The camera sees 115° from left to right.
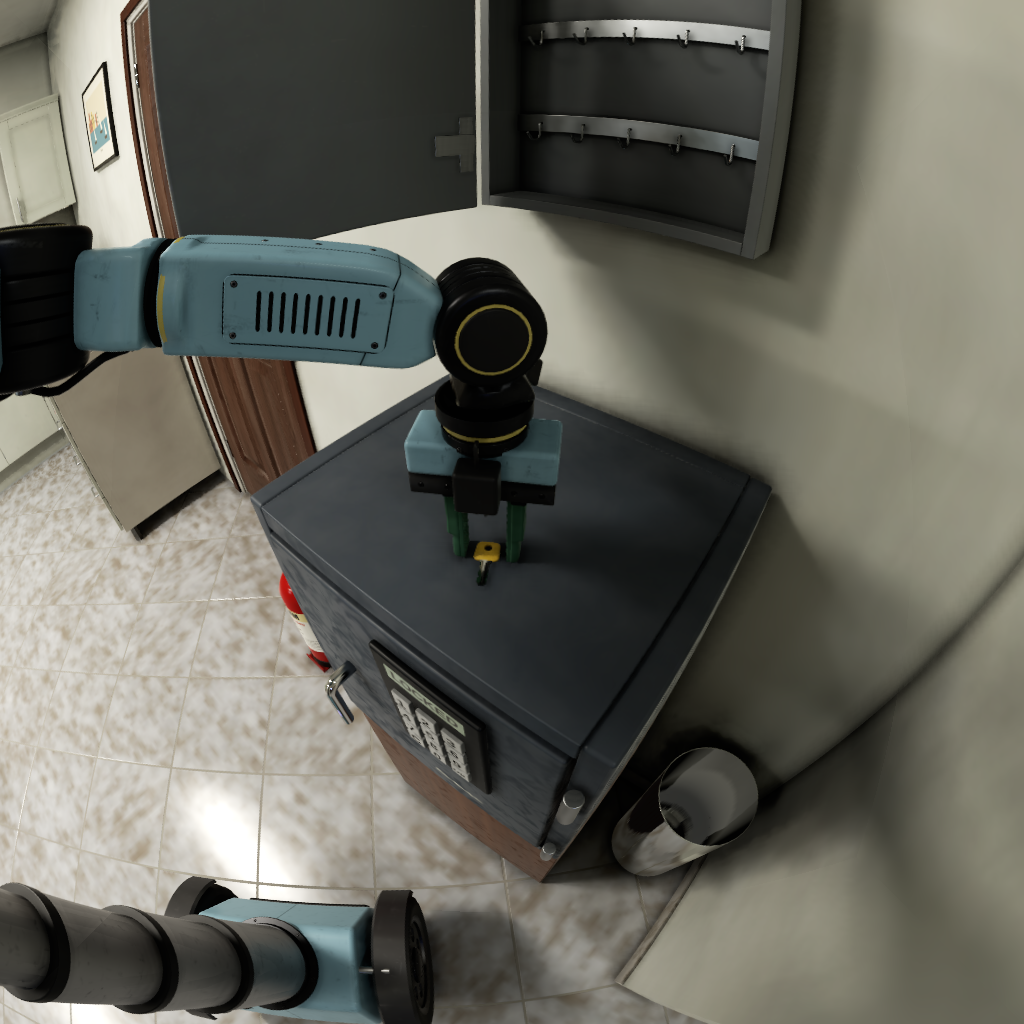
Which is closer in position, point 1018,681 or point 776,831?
point 1018,681

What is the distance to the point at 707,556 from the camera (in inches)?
18.11

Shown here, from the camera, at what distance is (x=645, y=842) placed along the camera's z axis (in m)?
0.869

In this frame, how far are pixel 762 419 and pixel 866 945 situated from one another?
56.1 centimetres

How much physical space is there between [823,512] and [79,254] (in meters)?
0.702

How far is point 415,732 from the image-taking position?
1.762 feet

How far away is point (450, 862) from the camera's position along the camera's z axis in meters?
1.082

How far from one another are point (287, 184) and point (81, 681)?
1.953m

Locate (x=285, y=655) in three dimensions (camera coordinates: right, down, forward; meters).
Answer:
(-0.744, 0.472, 1.520)

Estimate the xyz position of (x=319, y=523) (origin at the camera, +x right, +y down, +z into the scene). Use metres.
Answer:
(-0.192, 0.012, 0.486)

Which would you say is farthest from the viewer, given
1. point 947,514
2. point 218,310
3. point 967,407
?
point 947,514

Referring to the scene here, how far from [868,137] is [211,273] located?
1.670ft

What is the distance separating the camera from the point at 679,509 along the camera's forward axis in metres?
0.504

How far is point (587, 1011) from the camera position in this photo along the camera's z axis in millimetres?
784

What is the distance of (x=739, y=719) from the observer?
82.1cm

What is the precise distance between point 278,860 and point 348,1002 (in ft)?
1.898

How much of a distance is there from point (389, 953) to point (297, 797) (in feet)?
2.097

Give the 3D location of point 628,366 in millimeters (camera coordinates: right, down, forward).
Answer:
(141, -176, 588)

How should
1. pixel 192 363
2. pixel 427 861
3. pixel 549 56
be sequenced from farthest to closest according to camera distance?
pixel 192 363
pixel 427 861
pixel 549 56

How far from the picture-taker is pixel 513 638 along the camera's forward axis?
39.5cm

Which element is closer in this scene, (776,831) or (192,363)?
(776,831)

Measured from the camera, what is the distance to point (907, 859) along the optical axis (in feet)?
0.995

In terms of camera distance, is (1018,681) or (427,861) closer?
(1018,681)
